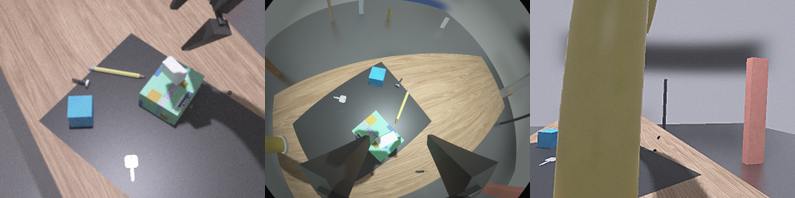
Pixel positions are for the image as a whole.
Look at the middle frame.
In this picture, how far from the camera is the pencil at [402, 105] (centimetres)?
about 36.4 cm

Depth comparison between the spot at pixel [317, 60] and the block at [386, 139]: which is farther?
the spot at pixel [317, 60]

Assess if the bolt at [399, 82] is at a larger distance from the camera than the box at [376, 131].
yes

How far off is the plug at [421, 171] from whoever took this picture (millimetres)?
about 293 mm

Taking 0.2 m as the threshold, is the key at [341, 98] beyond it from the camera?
yes

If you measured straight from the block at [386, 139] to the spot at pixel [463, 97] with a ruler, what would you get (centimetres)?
about 46.3 cm

